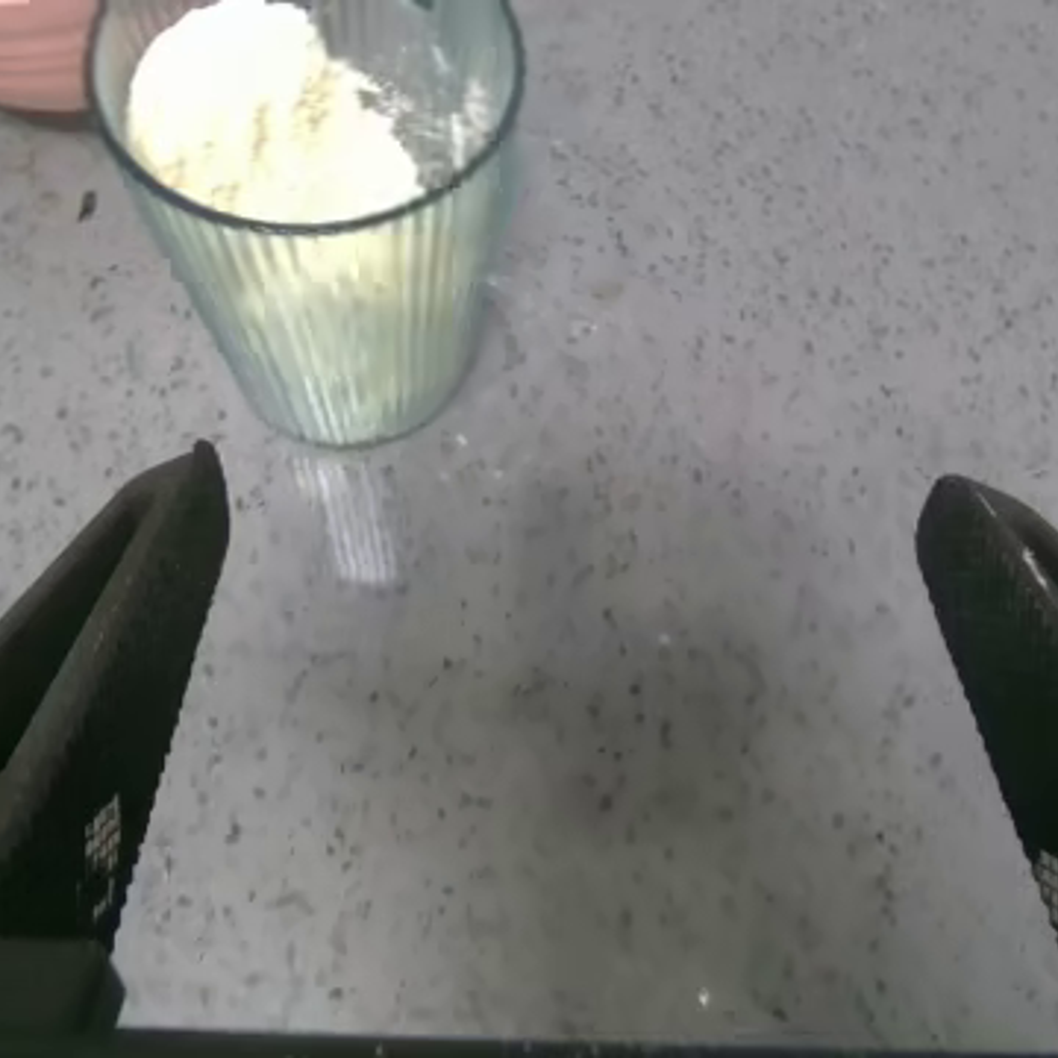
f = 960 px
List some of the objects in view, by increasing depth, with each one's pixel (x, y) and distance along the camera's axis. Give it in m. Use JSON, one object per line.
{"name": "ribbed glass cup", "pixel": [342, 330], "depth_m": 0.206}
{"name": "white powder", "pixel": [239, 107], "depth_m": 0.212}

